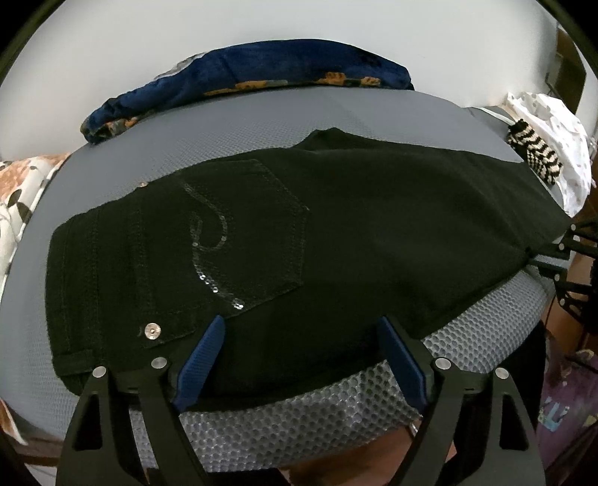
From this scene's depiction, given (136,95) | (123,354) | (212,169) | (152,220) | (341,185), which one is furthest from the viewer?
(136,95)

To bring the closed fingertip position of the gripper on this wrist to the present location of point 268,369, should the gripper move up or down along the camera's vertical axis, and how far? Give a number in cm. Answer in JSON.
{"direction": "down", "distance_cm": 3.0}

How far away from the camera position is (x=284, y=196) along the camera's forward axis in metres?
0.17

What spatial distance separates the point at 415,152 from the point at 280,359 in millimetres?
258

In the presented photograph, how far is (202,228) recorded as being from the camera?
144 millimetres

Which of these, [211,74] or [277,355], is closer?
[277,355]

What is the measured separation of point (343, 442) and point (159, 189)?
8.25 inches

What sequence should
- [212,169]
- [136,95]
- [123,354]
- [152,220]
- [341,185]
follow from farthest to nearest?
[136,95] > [341,185] > [212,169] > [152,220] > [123,354]

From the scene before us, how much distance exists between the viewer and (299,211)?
16.6 centimetres

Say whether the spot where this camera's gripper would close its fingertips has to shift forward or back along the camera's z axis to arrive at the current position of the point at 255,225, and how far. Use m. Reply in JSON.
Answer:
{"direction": "forward", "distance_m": 0.024}

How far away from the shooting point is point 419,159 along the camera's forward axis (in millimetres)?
210

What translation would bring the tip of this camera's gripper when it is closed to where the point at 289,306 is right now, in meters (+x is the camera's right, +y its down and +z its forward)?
(-0.006, -0.004, 0.004)

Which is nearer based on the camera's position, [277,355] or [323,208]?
[277,355]

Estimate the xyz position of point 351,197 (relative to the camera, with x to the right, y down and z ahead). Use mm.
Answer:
(41, -45, 179)

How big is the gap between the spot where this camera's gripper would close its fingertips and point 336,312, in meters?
0.02

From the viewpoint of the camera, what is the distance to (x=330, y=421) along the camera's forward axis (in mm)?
107

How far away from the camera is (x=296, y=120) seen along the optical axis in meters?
0.31

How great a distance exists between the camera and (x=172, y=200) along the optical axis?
14.4 centimetres

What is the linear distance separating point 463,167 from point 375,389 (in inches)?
11.17

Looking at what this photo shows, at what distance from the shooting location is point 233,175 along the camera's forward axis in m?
0.17

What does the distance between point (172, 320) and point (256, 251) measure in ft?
0.23

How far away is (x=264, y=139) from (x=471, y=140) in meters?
0.41

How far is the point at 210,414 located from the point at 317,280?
0.358ft

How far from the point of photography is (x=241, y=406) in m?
0.11

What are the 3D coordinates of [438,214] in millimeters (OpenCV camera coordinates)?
(126, -35, 180)

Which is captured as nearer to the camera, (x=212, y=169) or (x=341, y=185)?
(x=212, y=169)

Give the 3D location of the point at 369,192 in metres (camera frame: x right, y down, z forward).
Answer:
(0.059, -0.051, 0.184)
